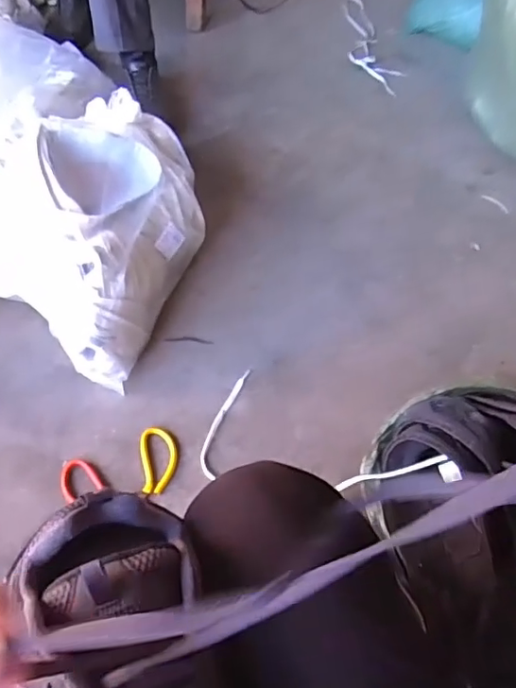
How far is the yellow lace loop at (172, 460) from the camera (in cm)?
80.7
